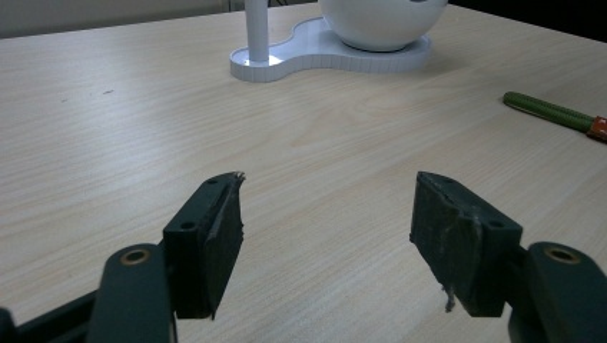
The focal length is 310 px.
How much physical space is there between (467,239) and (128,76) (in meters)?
0.317

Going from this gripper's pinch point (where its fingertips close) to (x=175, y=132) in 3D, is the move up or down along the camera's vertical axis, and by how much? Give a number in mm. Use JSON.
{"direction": "up", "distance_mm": 36}

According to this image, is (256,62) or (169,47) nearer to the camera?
(256,62)

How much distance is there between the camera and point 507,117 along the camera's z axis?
0.865 ft

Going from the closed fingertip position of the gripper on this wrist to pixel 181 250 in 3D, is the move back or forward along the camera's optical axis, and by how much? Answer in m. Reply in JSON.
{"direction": "back", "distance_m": 0.046}

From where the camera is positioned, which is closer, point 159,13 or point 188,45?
point 188,45

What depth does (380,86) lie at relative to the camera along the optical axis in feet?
0.983

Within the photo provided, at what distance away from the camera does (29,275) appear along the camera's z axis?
0.134 meters

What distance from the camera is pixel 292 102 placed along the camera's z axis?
267mm

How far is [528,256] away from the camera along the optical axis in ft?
0.210

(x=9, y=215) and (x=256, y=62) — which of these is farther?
(x=256, y=62)

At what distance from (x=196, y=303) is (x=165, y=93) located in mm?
241

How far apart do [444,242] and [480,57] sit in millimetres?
374

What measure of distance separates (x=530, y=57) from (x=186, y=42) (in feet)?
1.376

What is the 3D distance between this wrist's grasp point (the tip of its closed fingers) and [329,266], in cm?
4.9

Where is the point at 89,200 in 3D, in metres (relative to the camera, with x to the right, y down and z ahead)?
(-0.118, 0.016, 0.170)

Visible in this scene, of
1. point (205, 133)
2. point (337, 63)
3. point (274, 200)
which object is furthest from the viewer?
point (337, 63)

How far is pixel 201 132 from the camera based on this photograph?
0.741 ft

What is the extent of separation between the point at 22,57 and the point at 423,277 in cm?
41.1

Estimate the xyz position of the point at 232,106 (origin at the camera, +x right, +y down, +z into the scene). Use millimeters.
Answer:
(-59, -54, 257)

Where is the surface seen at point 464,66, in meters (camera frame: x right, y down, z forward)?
(0.183, -0.120, 0.350)

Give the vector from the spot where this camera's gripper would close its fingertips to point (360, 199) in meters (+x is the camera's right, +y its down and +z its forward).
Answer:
(0.023, 0.009, 0.067)

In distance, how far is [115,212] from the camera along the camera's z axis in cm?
16.4

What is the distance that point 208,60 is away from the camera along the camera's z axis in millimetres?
330

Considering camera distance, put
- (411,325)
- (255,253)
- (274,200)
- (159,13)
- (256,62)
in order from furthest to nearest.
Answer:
1. (159,13)
2. (256,62)
3. (274,200)
4. (255,253)
5. (411,325)

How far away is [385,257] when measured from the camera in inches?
5.94
